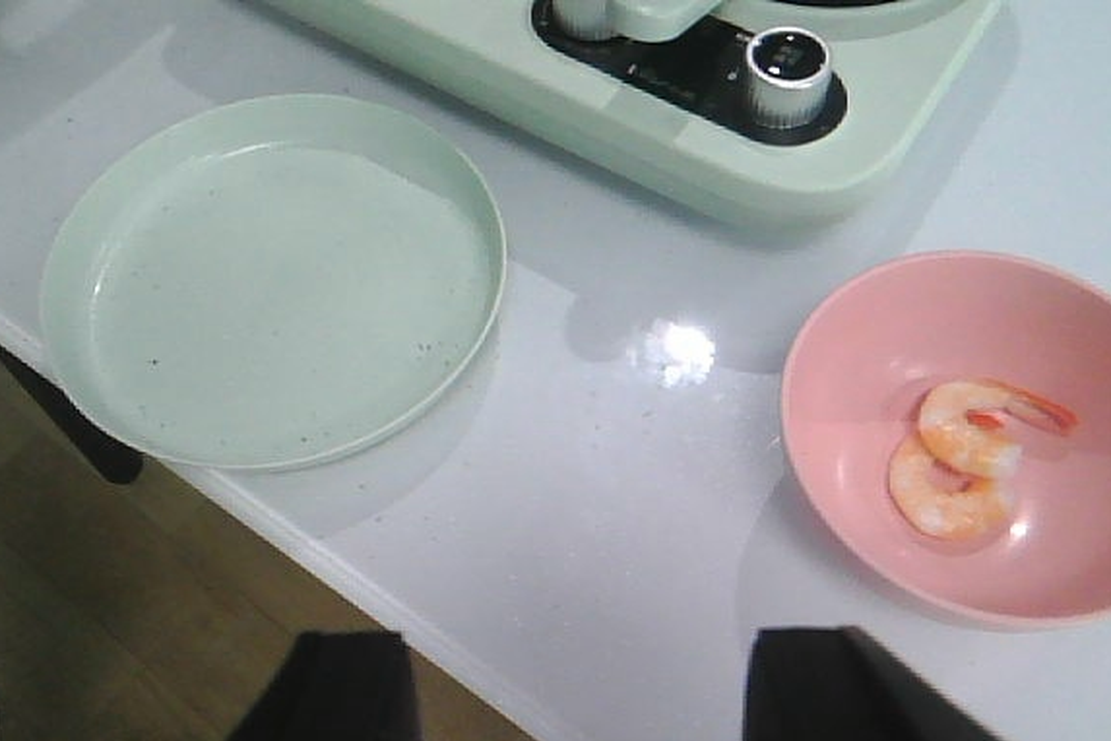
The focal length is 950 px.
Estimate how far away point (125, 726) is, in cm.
112.2
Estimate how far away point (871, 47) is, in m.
0.382
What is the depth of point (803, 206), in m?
0.358
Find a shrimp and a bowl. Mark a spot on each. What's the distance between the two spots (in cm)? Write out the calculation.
Shrimp: at (972, 509), depth ≈ 33.9 cm
Bowl: at (1092, 538), depth ≈ 32.3 cm
Offset across the image ≈ 3.4 cm
Depth offset = 33.9 − 32.3 = 1.6 cm
Straight-line distance = √(offset across the image² + depth offset²) = √(3.4² + 1.6²) = 3.8 cm
